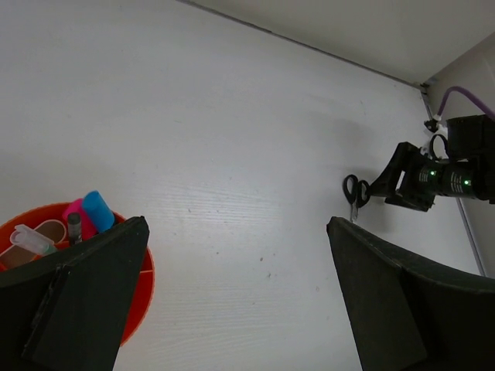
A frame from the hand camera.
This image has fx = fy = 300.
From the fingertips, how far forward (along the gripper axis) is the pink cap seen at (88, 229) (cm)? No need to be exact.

approx. 6 cm

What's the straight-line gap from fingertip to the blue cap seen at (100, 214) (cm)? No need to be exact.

approx. 18 cm

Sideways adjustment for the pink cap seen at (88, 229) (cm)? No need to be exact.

left 14 cm

